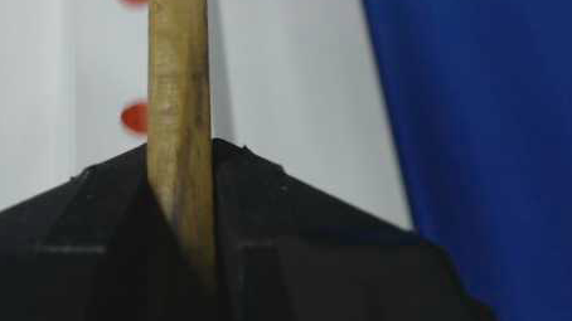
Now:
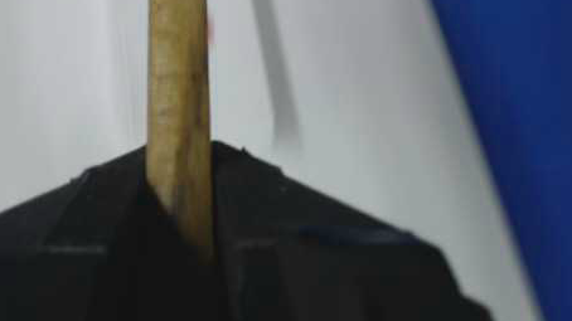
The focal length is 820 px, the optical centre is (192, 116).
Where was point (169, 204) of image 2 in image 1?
moved
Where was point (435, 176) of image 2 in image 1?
out of view
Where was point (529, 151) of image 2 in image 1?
out of view
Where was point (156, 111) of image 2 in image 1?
moved
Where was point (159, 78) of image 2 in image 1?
moved
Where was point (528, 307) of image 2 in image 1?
out of view
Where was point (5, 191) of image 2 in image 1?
out of view
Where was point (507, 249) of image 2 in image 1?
out of view
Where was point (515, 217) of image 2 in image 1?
out of view
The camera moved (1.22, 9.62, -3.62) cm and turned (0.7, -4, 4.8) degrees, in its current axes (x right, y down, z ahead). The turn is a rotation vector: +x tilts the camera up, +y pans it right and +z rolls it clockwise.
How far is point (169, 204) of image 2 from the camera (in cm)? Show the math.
In image 1: it moved, so can't triangulate
Depth by eye ~ 12.5 cm
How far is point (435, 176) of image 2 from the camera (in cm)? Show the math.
In image 1: out of view, so can't triangulate
Depth by eye ~ 33.6 cm
